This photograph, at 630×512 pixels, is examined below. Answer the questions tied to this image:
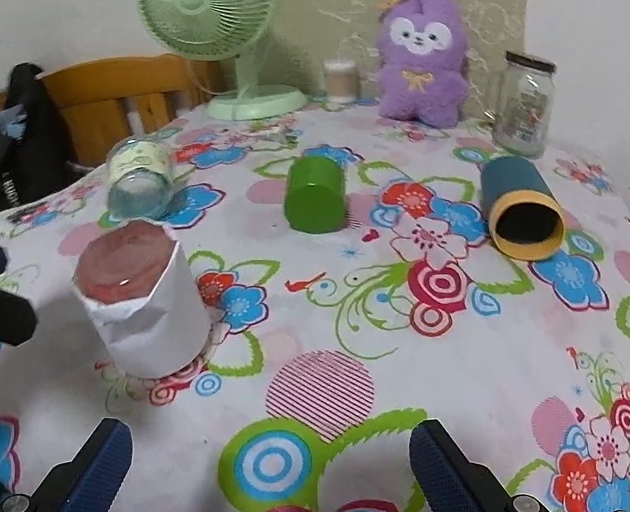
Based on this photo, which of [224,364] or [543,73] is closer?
[224,364]

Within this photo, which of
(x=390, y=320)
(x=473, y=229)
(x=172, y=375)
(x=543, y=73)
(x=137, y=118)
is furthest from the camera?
(x=137, y=118)

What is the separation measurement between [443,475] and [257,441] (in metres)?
0.120

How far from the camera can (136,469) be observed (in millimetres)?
163

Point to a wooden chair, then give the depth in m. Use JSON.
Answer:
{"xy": [122, 95], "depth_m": 0.803}

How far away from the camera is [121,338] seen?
7.19 inches

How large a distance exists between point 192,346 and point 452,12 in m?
0.591

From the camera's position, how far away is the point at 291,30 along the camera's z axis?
632 millimetres

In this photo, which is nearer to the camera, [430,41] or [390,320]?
[390,320]

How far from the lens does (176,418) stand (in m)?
0.189

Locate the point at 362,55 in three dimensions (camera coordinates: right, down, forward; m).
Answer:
(0.091, -0.355, 0.621)

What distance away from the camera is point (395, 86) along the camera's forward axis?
53.8 cm

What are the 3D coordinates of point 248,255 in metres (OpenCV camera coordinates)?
(-0.052, -0.001, 0.304)

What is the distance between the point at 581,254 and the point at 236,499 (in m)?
0.347

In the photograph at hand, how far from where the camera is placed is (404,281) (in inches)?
10.75

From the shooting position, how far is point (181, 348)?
20.3 centimetres

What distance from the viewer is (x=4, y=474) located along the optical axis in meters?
0.148

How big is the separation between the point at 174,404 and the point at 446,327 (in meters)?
0.174
